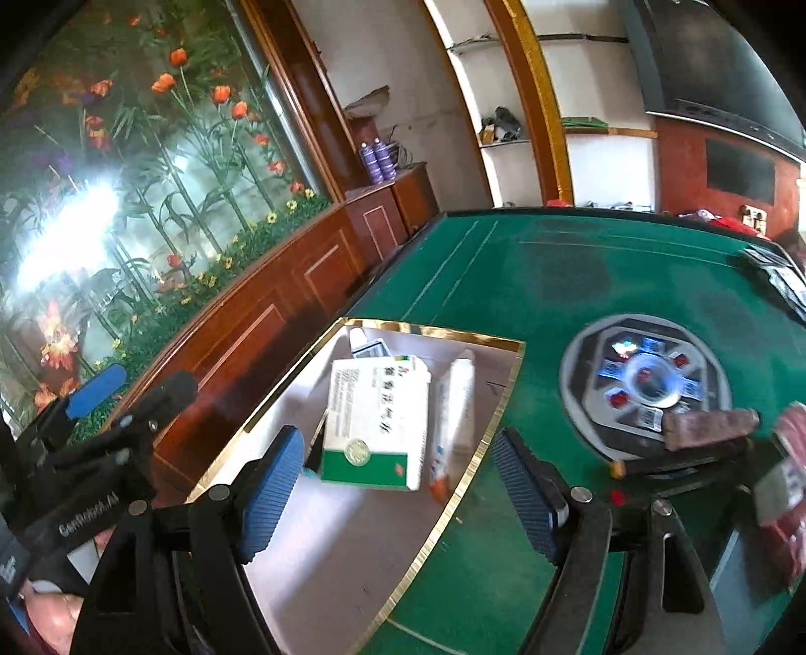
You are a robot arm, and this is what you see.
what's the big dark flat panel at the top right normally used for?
Watching TV
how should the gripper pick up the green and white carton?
Grip its sides gently so the cardboard doesn't crush
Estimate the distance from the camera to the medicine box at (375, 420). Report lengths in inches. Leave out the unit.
9
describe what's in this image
Gripper jaws reach toward an open gold-edged box holding a green and white carton and other small items, on a green table in a room with a floral glass panel and shelves.
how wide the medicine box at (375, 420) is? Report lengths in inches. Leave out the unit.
3
